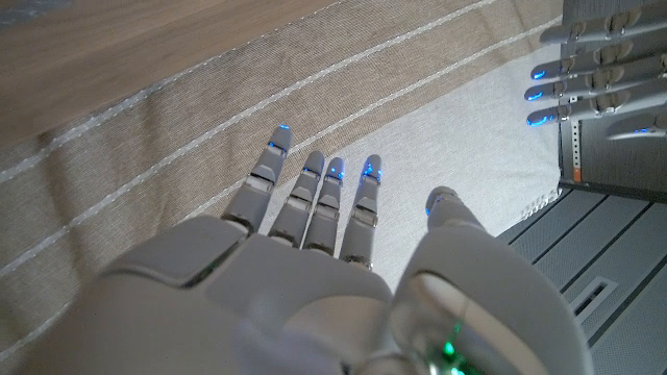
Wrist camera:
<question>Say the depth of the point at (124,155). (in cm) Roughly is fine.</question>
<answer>43 cm</answer>
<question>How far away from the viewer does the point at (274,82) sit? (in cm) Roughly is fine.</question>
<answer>49 cm</answer>
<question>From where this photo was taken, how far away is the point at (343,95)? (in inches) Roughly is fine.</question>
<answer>21 in</answer>
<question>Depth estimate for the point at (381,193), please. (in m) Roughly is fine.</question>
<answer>0.64 m</answer>
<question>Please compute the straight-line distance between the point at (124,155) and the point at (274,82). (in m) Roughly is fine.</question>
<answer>0.31 m</answer>
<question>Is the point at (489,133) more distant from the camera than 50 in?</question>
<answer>No</answer>
